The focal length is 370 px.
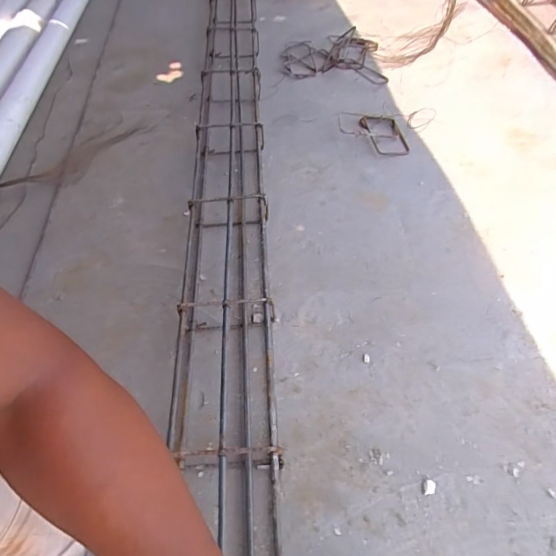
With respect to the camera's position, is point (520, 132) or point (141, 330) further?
point (520, 132)

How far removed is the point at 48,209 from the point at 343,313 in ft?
2.470

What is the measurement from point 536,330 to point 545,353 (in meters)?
0.042

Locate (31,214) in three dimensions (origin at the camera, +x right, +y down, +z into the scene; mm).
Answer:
(-600, -154, 891)

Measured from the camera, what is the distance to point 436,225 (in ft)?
2.515

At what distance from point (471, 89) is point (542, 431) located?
916 millimetres

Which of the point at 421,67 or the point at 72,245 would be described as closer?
the point at 72,245

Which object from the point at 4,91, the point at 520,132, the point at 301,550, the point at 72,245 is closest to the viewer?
the point at 301,550

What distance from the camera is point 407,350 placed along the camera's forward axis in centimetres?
62.3

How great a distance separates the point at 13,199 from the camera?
901 millimetres

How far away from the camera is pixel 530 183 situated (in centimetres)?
83.4

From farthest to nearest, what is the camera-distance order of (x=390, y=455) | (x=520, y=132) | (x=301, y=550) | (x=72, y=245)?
1. (x=520, y=132)
2. (x=72, y=245)
3. (x=390, y=455)
4. (x=301, y=550)

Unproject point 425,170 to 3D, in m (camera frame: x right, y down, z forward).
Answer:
(0.339, -0.249, 0.853)

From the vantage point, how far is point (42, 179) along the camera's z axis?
92.6cm

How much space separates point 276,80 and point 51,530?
4.106 ft

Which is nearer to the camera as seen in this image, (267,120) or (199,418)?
(199,418)

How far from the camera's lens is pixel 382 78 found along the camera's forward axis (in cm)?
106.7

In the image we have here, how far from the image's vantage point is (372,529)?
1.592 feet

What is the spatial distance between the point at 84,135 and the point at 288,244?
0.830 meters

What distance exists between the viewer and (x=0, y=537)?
0.417 m

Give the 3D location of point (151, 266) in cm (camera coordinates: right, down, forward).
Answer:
(-26.3, -2.4, 76.4)

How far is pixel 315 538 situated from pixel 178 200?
702mm

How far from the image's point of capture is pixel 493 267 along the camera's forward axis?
70.4cm
